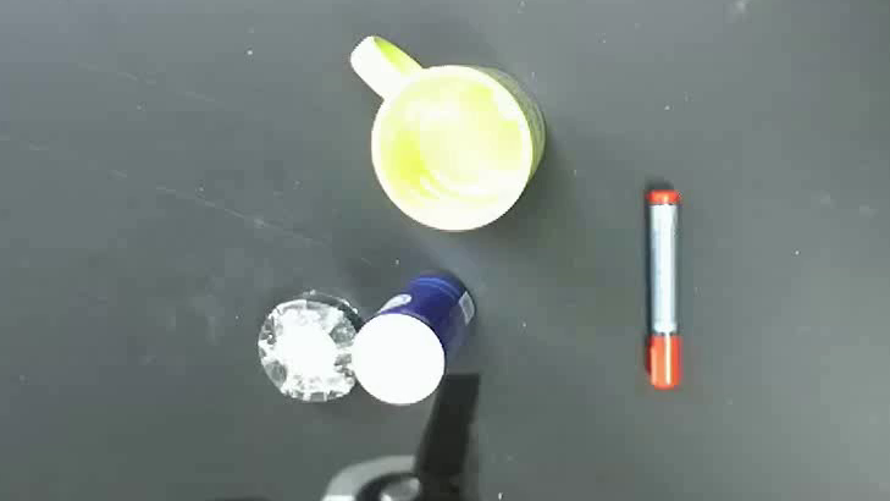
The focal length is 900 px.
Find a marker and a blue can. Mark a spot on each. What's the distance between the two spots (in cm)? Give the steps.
Marker: pixel (662, 197), depth ≈ 56.0 cm
Blue can: pixel (413, 335), depth ≈ 49.6 cm
Difference across the image ≈ 16.8 cm
Depth difference = 56.0 - 49.6 = 6.4 cm
Total distance = √(difference across the image² + depth difference²) = √(16.8² + 6.4²) = 18.0 cm
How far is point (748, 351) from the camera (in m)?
0.60
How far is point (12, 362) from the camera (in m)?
0.63
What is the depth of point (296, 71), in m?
0.57
